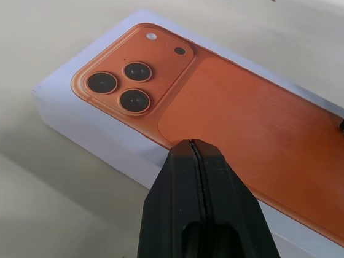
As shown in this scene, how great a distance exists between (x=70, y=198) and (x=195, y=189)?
3.14 inches

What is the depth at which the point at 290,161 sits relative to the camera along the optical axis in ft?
0.361

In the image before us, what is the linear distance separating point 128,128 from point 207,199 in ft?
0.169

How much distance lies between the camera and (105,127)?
0.333 ft

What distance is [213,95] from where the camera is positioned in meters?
0.122

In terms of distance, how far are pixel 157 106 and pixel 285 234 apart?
7.2 cm

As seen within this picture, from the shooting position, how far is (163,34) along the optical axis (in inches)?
5.46

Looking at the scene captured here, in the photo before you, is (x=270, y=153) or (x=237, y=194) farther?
(x=270, y=153)

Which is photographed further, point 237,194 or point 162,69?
point 162,69

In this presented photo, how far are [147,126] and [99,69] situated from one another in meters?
0.038

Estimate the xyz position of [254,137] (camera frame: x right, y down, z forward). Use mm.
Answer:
(40, 4, 117)

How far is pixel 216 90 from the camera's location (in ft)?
0.405

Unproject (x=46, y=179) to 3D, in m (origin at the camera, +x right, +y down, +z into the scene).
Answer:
(-0.064, 0.026, 0.122)

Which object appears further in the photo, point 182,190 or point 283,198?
point 283,198

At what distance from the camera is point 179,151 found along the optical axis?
0.084m

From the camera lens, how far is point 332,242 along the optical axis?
3.59 inches

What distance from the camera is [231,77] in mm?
129
